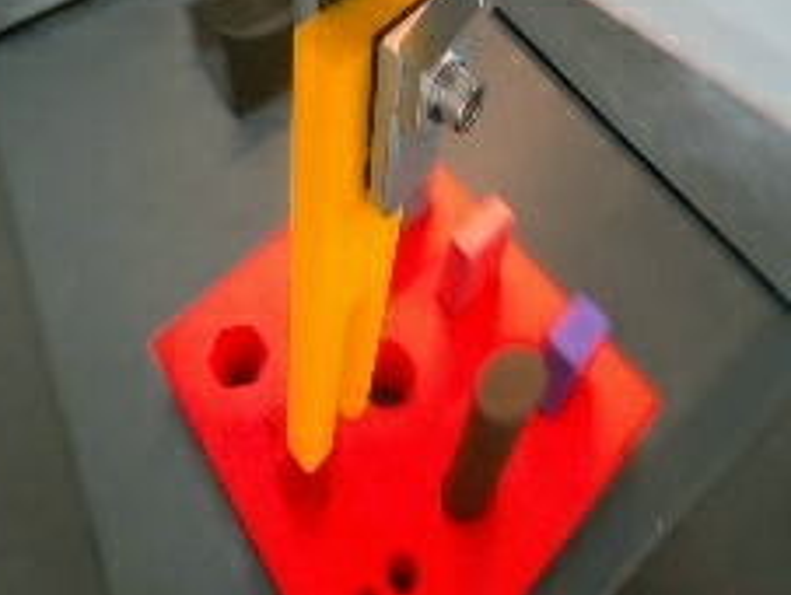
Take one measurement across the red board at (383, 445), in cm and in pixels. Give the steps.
Real size ≈ 22.7 cm
Opposite edges: (261, 554), (557, 292)
Size in the image = sqrt((557 - 261)^2 + (554 - 292)^2) = 395 px
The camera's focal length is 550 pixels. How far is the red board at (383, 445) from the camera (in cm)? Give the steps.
Depth = focal length * real size / size in the image = 550 * 22.7 / 395 = 31.6 cm
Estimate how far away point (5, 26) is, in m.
0.577
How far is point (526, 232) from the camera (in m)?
0.453
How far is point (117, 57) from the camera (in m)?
0.565
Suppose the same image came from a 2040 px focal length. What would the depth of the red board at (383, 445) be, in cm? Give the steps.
Depth = focal length * real size / size in the image = 2040 * 22.7 / 395 = 117.2 cm
